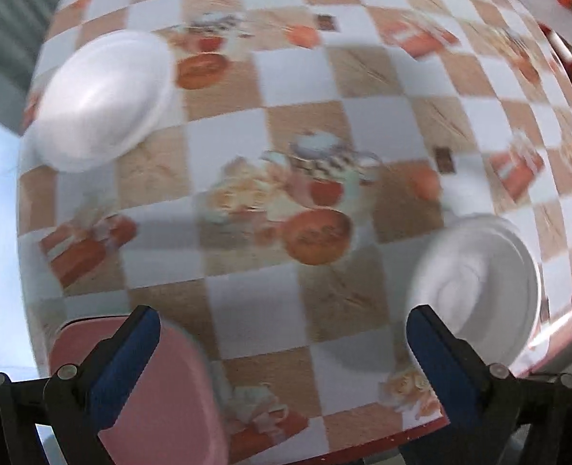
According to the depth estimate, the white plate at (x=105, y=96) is 22 centimeters from the camera.
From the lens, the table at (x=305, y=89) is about 23 centimeters away.
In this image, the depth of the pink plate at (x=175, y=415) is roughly 17 centimeters.
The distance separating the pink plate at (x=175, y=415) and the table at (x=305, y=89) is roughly 28 centimeters.
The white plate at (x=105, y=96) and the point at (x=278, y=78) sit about 16 centimeters from each other.
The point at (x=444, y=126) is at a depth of 23 centimeters.
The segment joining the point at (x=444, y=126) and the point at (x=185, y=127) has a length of 23 centimeters.
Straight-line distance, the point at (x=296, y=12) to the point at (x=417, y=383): 37 centimeters.
